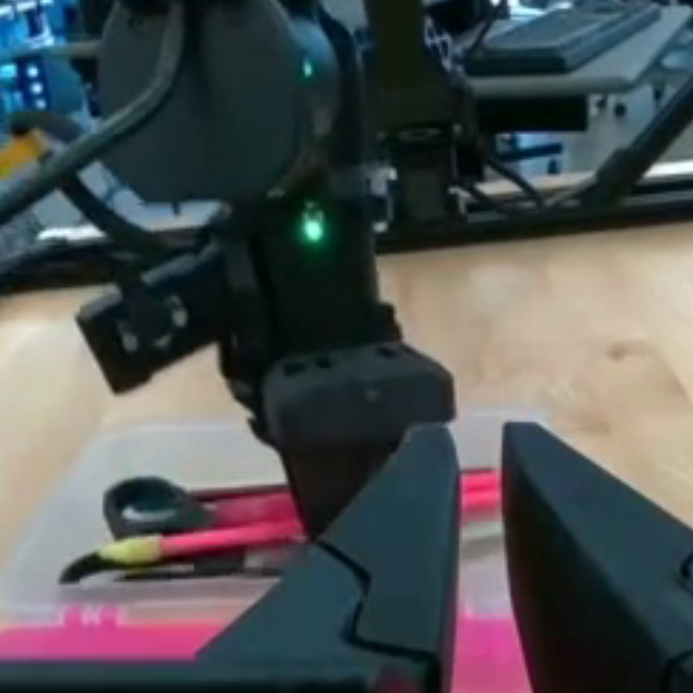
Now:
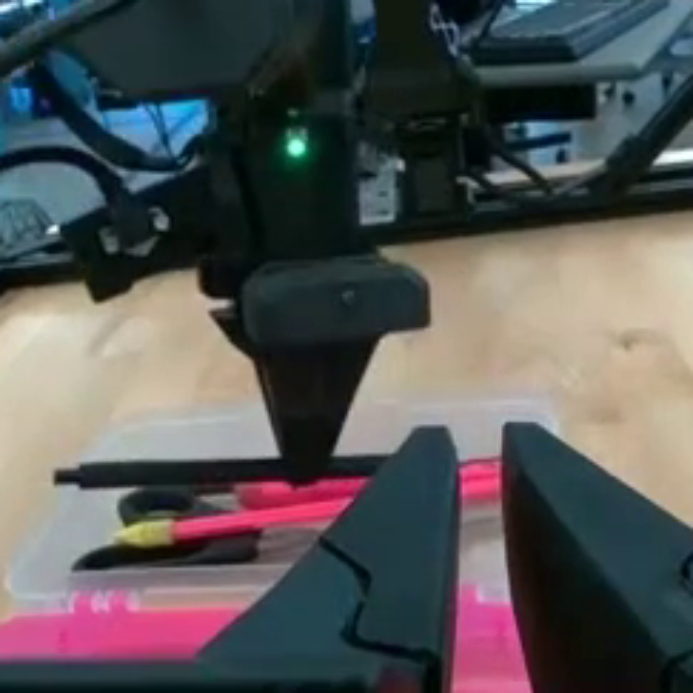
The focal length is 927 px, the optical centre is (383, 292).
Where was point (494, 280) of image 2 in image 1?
[486, 291]
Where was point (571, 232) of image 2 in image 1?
[562, 243]
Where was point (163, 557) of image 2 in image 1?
[152, 572]
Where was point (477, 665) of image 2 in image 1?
[470, 682]
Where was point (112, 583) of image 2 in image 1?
[101, 596]
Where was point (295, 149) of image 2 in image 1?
moved
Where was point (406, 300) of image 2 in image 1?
moved
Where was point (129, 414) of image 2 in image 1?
[119, 422]
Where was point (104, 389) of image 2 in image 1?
[93, 396]
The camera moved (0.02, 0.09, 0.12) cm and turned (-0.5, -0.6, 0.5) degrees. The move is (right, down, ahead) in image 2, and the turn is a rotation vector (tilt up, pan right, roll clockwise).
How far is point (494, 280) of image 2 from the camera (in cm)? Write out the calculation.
Match in image 1: (486, 291)
Lens distortion: small
Corrected for the turn = (486, 291) rotated by (0.5, 0.6, -0.5) degrees = (496, 282)
Shift in x = 496 - 494 = 2 px, too small to triangulate
Estimated depth: about 65.3 cm
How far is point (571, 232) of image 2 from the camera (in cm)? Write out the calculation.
Match in image 1: (562, 243)
Lens distortion: small
Corrected for the turn = (562, 243) rotated by (0.5, 0.6, -0.5) degrees = (572, 233)
Shift in x = 572 - 571 = 1 px, too small to triangulate
Estimated depth: about 72.7 cm
